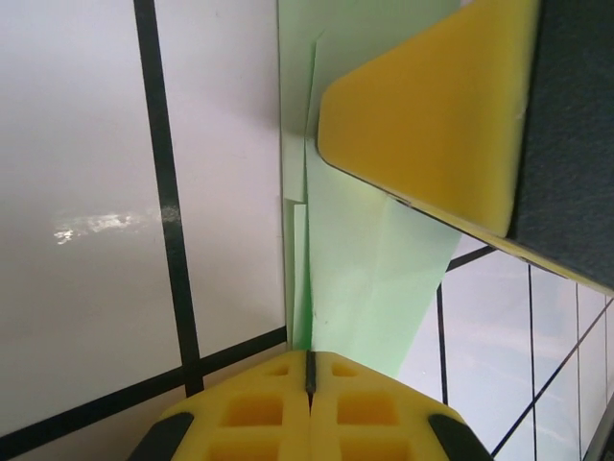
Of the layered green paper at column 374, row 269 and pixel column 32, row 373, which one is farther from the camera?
The layered green paper at column 374, row 269.
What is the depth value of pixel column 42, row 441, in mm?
Approximately 61 mm.
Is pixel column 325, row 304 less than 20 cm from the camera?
Yes.
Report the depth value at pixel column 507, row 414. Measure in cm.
Approximately 19.4 cm.
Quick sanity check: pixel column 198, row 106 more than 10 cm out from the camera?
No.
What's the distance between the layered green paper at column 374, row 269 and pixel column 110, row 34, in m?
Approximately 0.089 m.
